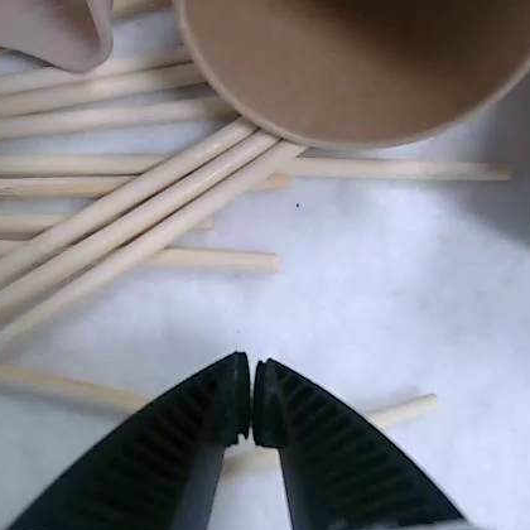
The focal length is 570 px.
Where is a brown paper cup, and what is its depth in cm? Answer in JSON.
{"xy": [327, 72], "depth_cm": 14.8}
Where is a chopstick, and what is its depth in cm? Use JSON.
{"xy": [128, 196], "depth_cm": 14.9}
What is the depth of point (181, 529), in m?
0.09
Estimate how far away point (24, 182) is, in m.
0.15
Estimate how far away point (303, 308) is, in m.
0.15
